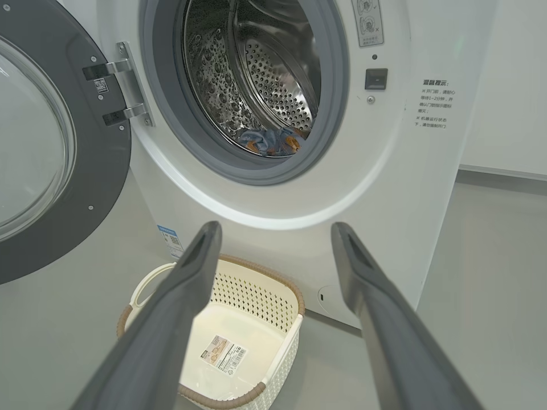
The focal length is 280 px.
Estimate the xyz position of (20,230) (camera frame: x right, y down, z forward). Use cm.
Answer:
(-38.1, 3.7, 39.8)

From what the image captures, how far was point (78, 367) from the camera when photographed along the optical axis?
1.772 ft

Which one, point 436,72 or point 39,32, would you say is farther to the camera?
point 39,32

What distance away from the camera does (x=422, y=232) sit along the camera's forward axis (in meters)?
0.36

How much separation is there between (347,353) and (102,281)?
66.4 centimetres

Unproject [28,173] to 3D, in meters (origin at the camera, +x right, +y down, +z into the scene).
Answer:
(-0.361, -0.047, 0.396)

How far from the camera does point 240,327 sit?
1.919 feet

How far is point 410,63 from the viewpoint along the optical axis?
282mm

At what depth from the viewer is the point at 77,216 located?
455 millimetres

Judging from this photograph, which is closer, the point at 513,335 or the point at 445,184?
the point at 445,184

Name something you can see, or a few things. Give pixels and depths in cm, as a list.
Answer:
- basket (220, 341): 55.9 cm
- clothes (271, 141): 52.8 cm

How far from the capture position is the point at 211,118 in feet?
1.86

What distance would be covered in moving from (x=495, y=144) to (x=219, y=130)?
2.908 ft

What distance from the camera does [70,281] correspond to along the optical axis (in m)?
0.76

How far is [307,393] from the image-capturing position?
0.47 metres

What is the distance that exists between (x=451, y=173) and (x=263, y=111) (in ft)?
1.92

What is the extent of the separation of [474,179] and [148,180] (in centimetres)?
112.0

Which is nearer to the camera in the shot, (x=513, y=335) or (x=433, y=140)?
(x=433, y=140)
